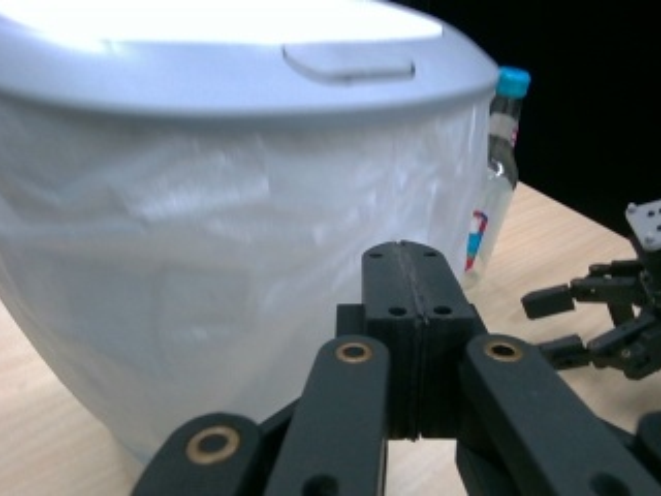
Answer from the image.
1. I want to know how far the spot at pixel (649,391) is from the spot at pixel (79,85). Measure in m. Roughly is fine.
It comes to 0.45 m.
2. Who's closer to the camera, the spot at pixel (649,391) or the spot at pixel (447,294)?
It looks like the spot at pixel (447,294) is nearer.
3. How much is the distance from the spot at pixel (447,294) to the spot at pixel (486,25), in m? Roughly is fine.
They're about 1.25 m apart.
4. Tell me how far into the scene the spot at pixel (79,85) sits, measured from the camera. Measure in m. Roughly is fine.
About 0.11 m.
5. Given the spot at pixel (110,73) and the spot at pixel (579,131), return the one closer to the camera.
Pretty sure it's the spot at pixel (110,73).
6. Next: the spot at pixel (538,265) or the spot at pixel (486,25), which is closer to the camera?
The spot at pixel (538,265), by the look of it.
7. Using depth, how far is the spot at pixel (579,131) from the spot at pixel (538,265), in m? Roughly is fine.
0.67 m or so.
